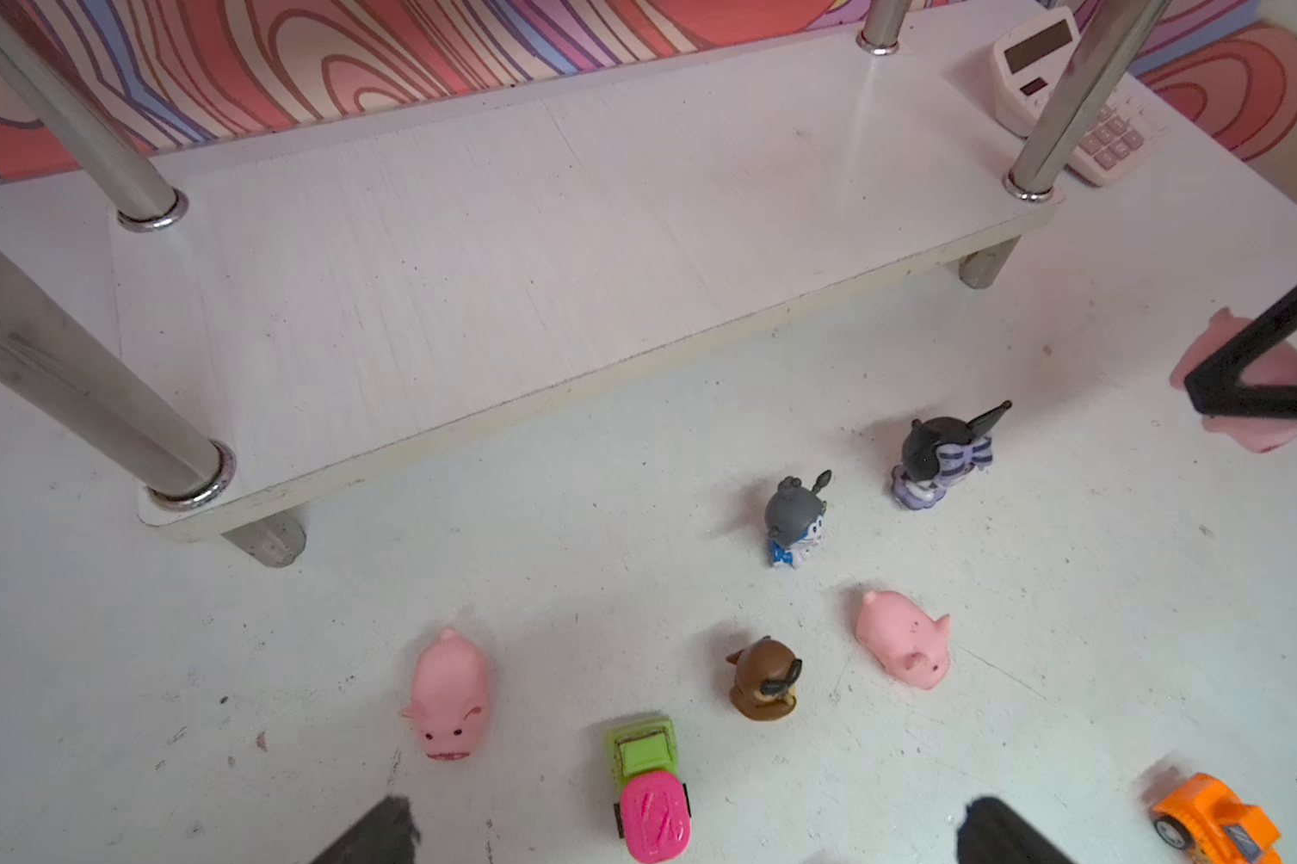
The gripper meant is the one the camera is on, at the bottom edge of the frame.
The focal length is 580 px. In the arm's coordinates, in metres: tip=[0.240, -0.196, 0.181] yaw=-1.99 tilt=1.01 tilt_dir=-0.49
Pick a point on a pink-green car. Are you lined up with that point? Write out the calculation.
Pink-green car: at (649, 797)
Going straight down, the gripper lands at: (646, 854)
Gap right in the image ≈ 0.001 m
Gap up in the image ≈ 0.018 m
Image right, in the arm's axes = (cos(yaw), sin(yaw)) = (cos(-1.99), sin(-1.99)) = (-0.407, -0.913)
Image up, in the arm's axes = (-sin(yaw), cos(yaw)) = (0.913, -0.407)
Move = gap right * image right + gap up * image up = 0.001 * (-0.407, -0.913) + 0.018 * (0.913, -0.407) = (0.016, -0.008) m
Goal = tip + move = (0.240, -0.196) + (0.016, -0.008) = (0.256, -0.204) m
Distance to move = sqrt(0.016^2 + (-0.008)^2) = 0.018 m
Lined up (within 0.02 m)? 0.018 < 0.02, so yes
